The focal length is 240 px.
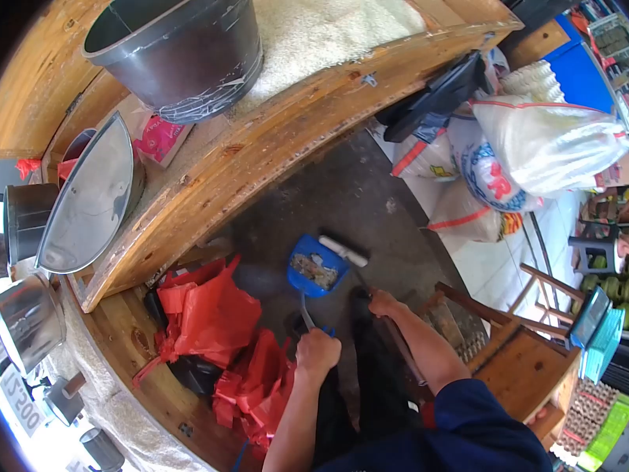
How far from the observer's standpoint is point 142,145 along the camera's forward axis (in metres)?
0.336

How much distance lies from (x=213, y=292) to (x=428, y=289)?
1.008 metres

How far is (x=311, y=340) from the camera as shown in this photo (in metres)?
0.406

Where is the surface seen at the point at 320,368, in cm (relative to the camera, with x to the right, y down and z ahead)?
(0.8, 21.3, 35.0)

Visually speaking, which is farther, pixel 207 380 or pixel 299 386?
pixel 207 380

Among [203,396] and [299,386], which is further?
[203,396]

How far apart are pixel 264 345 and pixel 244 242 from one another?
586 millimetres

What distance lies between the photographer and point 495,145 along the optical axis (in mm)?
532

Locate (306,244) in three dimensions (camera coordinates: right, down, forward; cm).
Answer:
(-3.7, 3.8, 111.6)

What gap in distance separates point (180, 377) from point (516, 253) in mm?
1733

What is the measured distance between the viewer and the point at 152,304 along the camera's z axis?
521 mm

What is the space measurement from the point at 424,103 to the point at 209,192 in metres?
0.645

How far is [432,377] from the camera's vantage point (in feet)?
1.121

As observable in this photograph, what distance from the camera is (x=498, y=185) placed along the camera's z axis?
23.06 inches

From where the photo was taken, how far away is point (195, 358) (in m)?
0.501

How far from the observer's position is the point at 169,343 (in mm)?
441

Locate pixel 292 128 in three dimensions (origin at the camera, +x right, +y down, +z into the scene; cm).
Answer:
(-4.0, -19.1, 40.0)

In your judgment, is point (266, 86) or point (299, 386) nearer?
point (266, 86)

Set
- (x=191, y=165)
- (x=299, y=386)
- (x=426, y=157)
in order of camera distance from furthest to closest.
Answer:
1. (x=426, y=157)
2. (x=299, y=386)
3. (x=191, y=165)

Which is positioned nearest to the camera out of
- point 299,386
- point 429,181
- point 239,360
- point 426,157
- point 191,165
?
point 191,165

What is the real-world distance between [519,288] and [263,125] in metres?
1.610

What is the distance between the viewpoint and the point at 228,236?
1.106 m

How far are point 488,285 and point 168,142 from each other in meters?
1.504
